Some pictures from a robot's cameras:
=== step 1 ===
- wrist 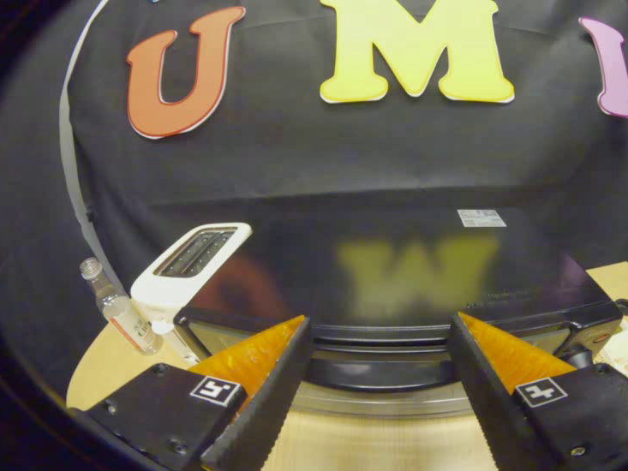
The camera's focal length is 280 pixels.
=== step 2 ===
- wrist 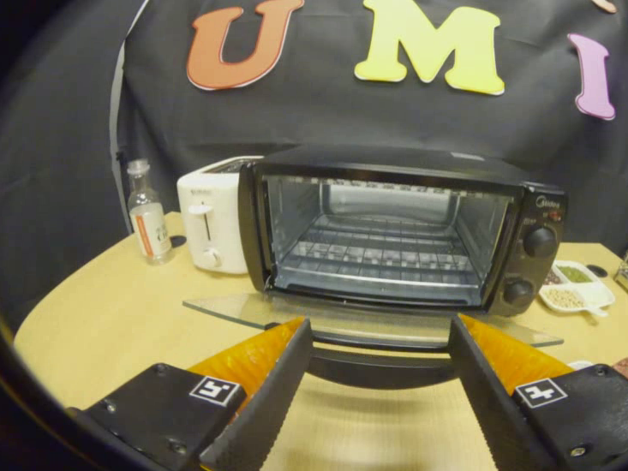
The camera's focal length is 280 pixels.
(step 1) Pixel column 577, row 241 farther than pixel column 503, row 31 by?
0.142m
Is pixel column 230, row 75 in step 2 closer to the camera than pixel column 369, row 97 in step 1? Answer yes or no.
No
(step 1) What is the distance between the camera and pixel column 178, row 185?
0.545m
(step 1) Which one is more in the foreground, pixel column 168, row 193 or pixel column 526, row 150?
Pixel column 526, row 150
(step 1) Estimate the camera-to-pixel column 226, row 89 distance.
0.430m
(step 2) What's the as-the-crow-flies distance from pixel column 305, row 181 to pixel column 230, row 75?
0.547m
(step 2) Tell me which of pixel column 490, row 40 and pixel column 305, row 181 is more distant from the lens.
Pixel column 490, row 40
